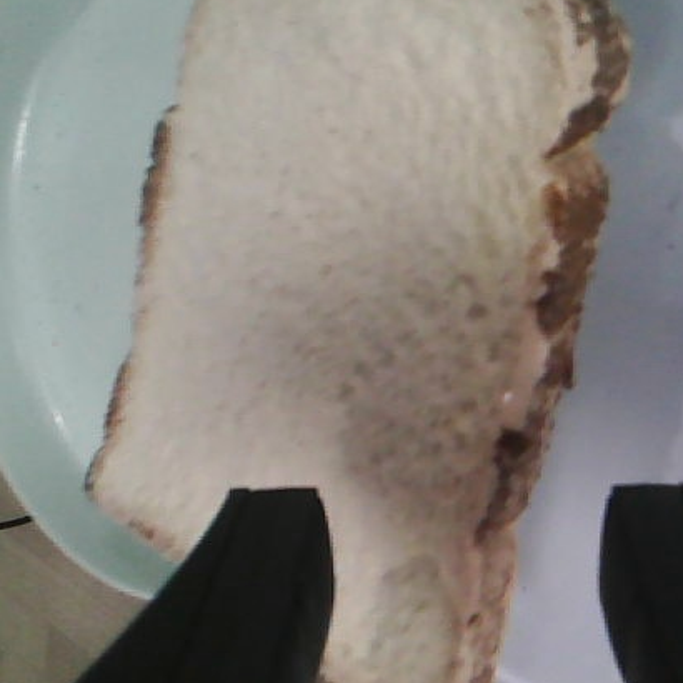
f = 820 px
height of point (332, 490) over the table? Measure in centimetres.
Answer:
4.3
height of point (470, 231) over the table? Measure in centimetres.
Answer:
4.2
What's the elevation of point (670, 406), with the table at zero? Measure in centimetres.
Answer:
0.0
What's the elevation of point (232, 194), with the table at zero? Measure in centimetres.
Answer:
4.2
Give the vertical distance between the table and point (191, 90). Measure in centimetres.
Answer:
4.2
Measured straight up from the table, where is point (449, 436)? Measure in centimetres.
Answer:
4.3
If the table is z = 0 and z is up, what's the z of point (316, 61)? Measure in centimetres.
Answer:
4.2
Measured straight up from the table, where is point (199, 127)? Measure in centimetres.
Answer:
4.2
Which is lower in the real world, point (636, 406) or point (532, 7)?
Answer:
point (636, 406)
